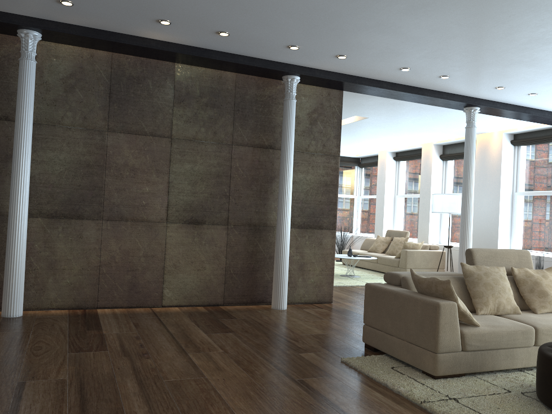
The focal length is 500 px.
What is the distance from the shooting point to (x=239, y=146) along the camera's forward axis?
6.27 meters

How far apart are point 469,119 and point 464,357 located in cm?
459

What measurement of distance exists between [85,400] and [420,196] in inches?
400

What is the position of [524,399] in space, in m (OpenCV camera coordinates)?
(1.67, 1.29, 3.35)

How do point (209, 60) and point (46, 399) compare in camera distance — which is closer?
point (46, 399)

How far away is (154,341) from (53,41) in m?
3.38

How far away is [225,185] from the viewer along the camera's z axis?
244 inches

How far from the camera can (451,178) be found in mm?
11552

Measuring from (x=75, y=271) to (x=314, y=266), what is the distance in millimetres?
2959

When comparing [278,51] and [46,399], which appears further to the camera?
[278,51]

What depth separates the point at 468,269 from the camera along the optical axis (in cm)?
452

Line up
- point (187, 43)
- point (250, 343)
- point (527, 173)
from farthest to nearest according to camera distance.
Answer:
point (527, 173) → point (187, 43) → point (250, 343)

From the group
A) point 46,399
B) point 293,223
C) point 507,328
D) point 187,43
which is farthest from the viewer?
point 293,223

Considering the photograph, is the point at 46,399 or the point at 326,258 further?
the point at 326,258

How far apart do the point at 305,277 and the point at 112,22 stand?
3795mm

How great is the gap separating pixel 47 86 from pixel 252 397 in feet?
13.4

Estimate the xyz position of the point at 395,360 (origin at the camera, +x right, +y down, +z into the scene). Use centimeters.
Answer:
(99, 126, 413)

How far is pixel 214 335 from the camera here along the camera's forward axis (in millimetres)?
4736

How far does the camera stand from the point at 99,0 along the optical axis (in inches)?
177

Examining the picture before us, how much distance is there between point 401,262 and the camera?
10164 millimetres

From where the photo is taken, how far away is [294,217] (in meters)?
6.57

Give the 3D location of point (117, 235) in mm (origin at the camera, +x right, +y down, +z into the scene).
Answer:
(-1810, 328, 5724)

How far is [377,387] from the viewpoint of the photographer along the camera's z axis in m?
3.50
